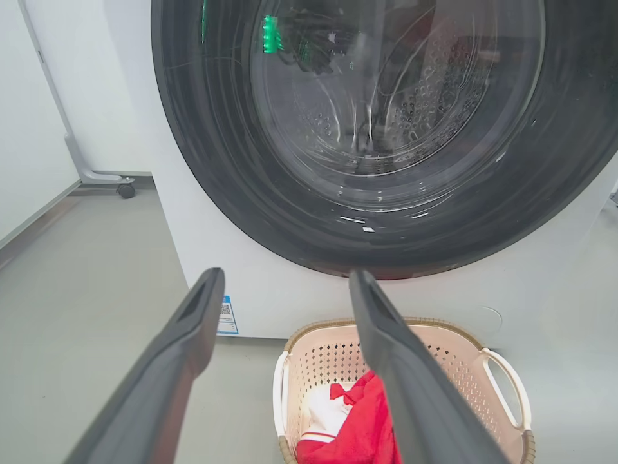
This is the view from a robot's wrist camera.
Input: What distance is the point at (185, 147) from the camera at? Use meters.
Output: 0.347 meters
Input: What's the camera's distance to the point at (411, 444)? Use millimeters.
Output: 62 millimeters
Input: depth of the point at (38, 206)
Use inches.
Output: 31.8 inches
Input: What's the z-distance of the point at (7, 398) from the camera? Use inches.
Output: 19.1 inches
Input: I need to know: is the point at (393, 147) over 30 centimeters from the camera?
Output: yes
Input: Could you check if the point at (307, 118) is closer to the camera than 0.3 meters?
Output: no
